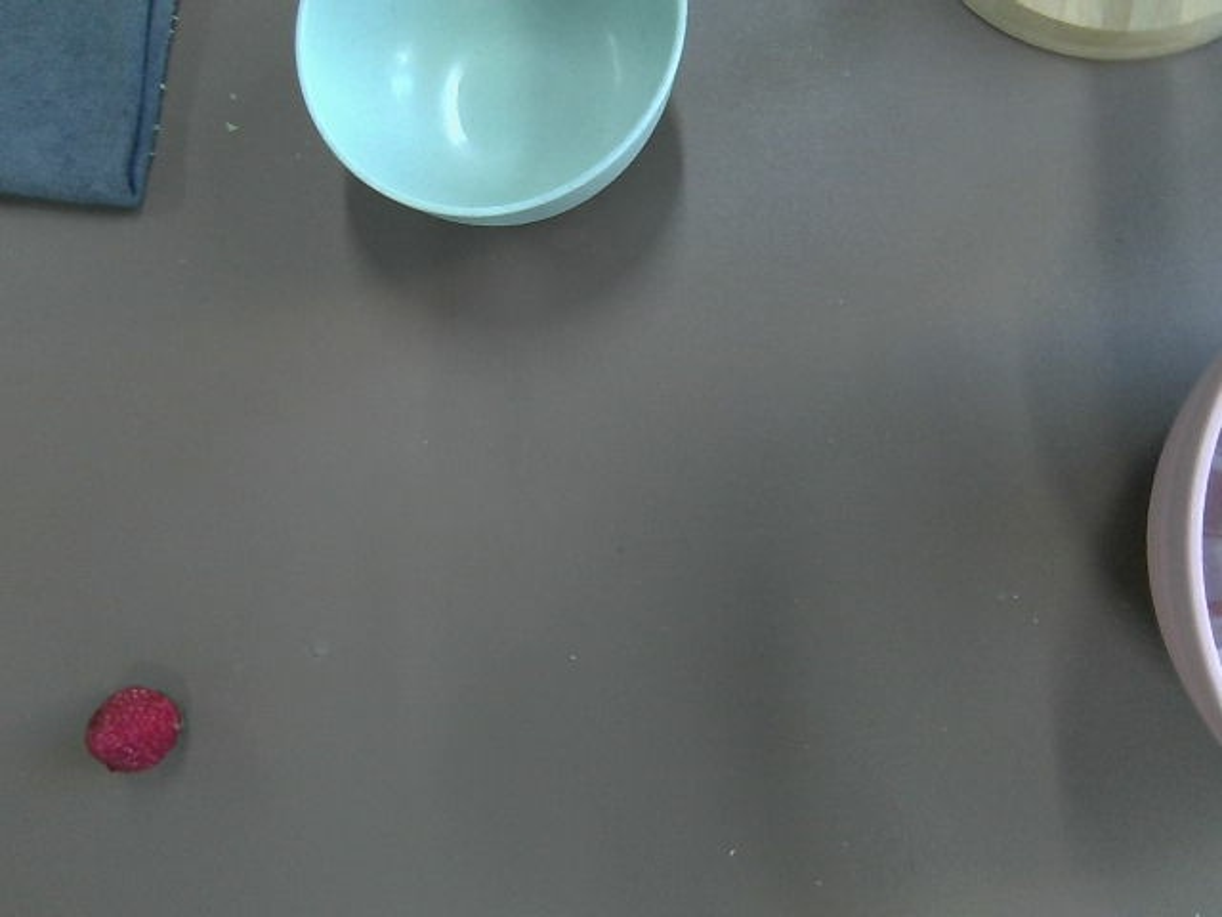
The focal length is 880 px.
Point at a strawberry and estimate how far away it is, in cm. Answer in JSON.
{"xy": [134, 730], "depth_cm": 32.7}
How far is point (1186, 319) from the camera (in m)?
0.309
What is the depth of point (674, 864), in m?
0.320
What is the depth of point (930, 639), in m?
0.313
